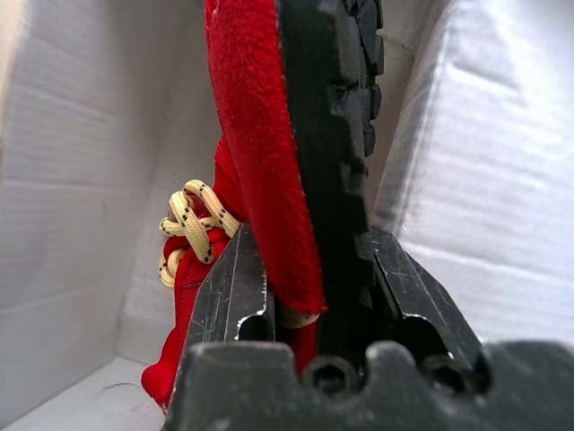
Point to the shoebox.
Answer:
(484, 197)

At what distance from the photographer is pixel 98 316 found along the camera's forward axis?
207mm

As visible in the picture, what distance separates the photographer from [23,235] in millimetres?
151

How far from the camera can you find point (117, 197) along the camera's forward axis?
0.189m

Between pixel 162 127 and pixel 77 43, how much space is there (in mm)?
61

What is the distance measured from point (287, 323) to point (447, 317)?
0.094 feet

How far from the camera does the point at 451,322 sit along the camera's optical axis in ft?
0.197

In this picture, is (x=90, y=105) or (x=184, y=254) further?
(x=90, y=105)

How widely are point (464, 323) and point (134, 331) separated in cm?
21.3

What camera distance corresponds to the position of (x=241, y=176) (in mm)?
62

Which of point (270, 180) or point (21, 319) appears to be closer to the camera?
point (270, 180)

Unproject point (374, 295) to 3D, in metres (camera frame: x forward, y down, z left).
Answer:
(0.068, 0.016, -0.018)

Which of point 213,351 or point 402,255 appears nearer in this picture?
point 213,351

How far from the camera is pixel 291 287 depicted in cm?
6.3

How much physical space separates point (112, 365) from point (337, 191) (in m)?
0.229

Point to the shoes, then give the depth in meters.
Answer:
(269, 162), 0.058 meters

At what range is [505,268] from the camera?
10.8cm

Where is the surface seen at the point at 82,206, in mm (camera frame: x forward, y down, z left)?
(172, -4, 98)

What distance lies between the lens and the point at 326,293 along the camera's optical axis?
2.49 inches
